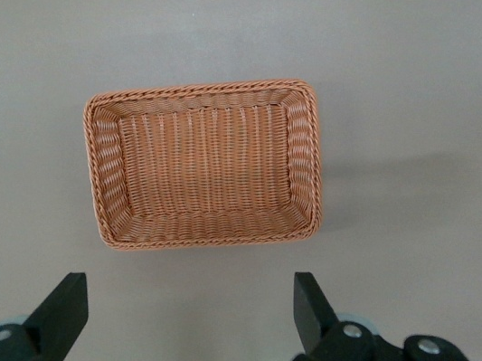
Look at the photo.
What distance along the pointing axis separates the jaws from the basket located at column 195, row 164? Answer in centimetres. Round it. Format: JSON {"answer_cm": 42}
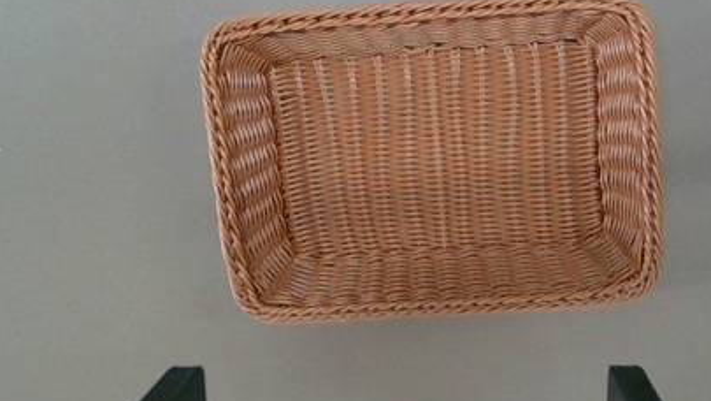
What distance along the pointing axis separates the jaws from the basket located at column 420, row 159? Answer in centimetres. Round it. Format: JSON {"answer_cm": 42}
